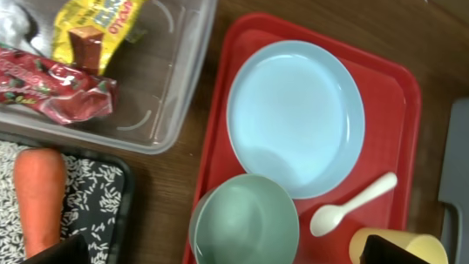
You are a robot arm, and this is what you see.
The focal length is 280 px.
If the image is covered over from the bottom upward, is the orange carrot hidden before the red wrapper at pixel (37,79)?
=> Yes.
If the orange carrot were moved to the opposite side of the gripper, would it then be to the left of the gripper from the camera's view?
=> No.
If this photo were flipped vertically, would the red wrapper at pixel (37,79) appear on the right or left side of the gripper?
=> Left.
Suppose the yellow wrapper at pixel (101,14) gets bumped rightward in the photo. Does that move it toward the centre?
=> Yes.
